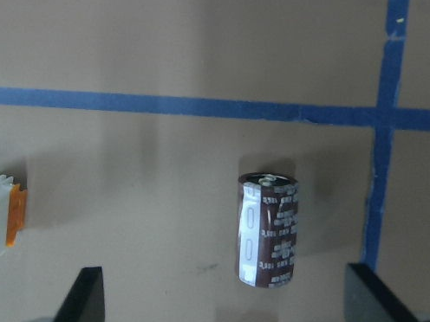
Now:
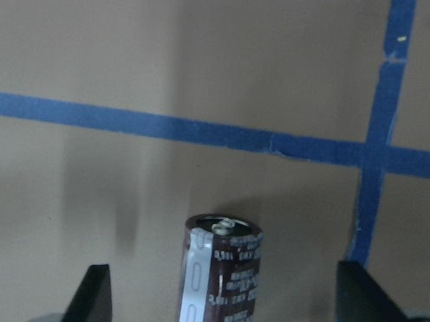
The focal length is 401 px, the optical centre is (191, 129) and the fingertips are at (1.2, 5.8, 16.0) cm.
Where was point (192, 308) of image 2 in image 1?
[249, 242]
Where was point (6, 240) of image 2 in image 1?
[100, 204]
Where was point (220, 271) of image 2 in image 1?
[268, 211]
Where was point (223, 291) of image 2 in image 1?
[271, 226]
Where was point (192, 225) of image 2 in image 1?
[244, 180]
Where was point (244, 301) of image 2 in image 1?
[288, 234]
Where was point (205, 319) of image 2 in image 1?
[259, 248]
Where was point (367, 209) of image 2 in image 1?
[381, 159]
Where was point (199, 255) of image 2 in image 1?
[251, 202]
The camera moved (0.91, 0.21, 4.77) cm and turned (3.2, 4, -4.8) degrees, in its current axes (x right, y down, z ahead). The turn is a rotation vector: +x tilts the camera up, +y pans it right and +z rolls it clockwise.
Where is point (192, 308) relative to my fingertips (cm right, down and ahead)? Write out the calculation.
Match in image 1: (249, 242)
Lens distortion: small
With the camera's turn undone = (249, 242) rotated by (-3.2, -4, 4.8) degrees = (211, 269)
Parallax in y = 269 − 308 = -39 px
Pixels from centre = 269 − 129 = 140 px
Depth = (focal length × move down − pixels from centre × move ahead) / parallax = (401 × 0.21 − 140 × 4.77) / (-39) = (84.21 − 667.8) / (-39) = -583.59 / (-39) = 15.0 cm
Right of the camera = (x − centre x) × depth / focal length = (192 − 191) × 15.0 / 401 = 0.0 cm
Down from the camera = (y − centre y) × depth / focal length = (308 − 129) × 15.0 / 401 = 6.7 cm
From the fingertips = (right, down, depth) − fingertips = (0.0, 6.7, 15.0) − (1.2, 5.8, 16.0) = (-1.2, 0.9, -1.0) cm
Between the fingers? yes
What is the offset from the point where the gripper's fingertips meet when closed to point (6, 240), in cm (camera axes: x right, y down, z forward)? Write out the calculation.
Match in image 1: (100, 204)
Lens distortion: small
With the camera's turn undone = (100, 204) rotated by (-3.2, -4, 4.8) degrees = (62, 220)
Parallax in x = 62 − 6 = 56 px
Pixels from centre = 62 − 191 = -129 px
Depth = (focal length × move right − pixels from centre × move ahead) / parallax = (401 × 0.91 − (-129) × 4.77) / 56 = (364.91 − (-615.33)) / 56 = 980.24 / 56 = 17.5 cm
Right of the camera = (x − centre x) × depth / focal length = (6 − 191) × 17.5 / 401 = -8.1 cm
Down from the camera = (y − centre y) × depth / focal length = (240 − 129) × 17.5 / 401 = 4.8 cm
From the fingertips = (right, down, depth) − fingertips = (-8.1, 4.8, 17.5) − (1.2, 5.8, 16.0) = (-9.3, -1.0, 1.5) cm
Between the fingers? no
